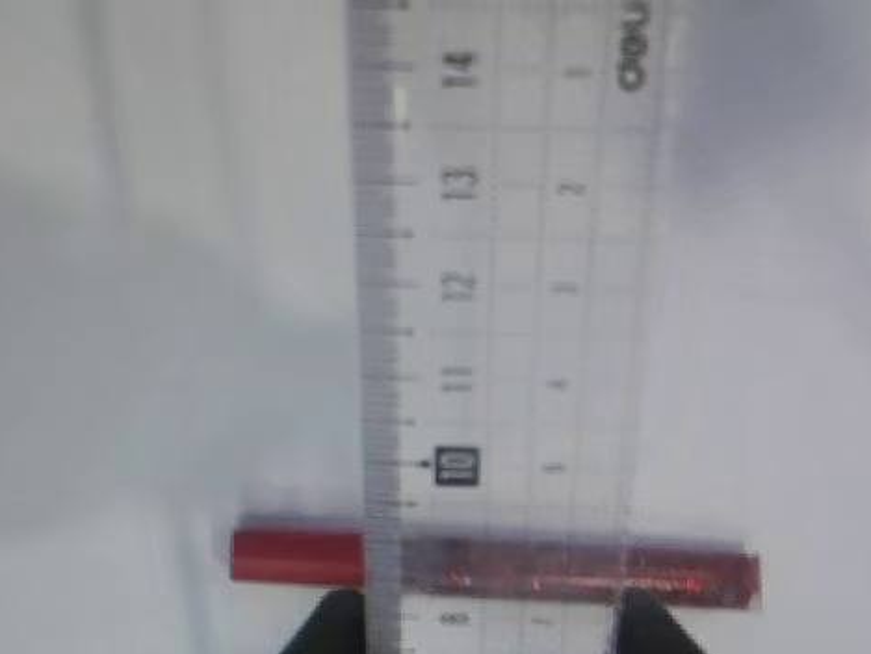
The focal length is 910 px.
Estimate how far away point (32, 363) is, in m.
0.20
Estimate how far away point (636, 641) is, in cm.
10.2
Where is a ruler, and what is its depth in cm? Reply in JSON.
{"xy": [506, 116], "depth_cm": 9.2}
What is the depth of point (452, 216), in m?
0.10
